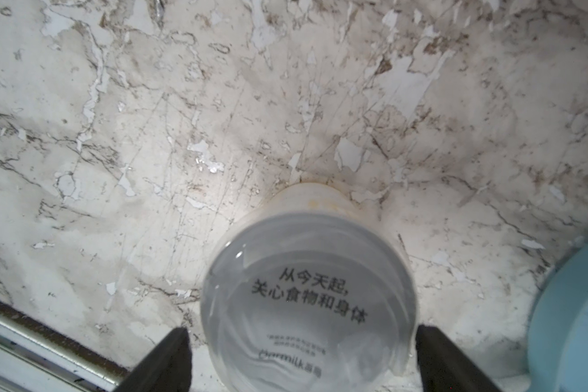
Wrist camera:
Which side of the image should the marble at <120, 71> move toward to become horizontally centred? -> right
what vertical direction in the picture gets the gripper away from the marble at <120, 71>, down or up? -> down
